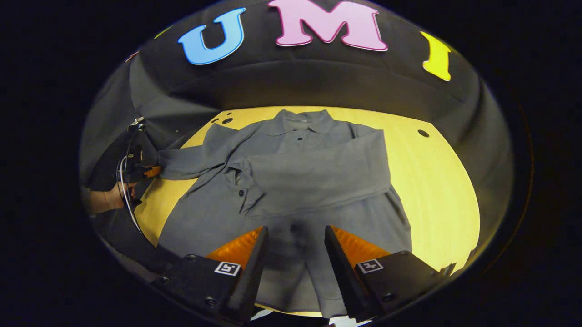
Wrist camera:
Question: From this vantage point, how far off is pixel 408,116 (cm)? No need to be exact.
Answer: 46 centimetres

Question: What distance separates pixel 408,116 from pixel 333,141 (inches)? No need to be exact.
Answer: 18 inches

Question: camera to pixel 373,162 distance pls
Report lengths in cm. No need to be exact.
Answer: 29 centimetres

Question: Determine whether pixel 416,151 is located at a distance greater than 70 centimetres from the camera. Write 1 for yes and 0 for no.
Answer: 0

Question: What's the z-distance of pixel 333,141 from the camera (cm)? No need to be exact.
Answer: 38 centimetres

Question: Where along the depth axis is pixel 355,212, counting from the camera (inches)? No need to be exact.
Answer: 9 inches

